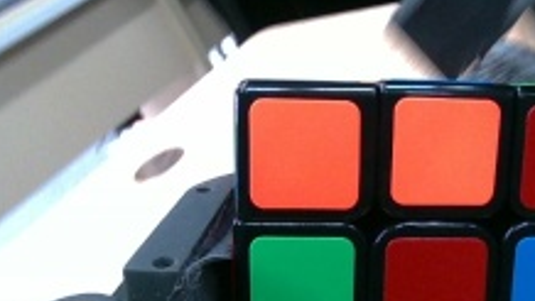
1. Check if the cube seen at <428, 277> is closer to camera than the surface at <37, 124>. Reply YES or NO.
YES
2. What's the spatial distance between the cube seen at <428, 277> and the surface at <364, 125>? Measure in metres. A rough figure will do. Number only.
0.03
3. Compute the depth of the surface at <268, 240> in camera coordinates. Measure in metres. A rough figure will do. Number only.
0.08
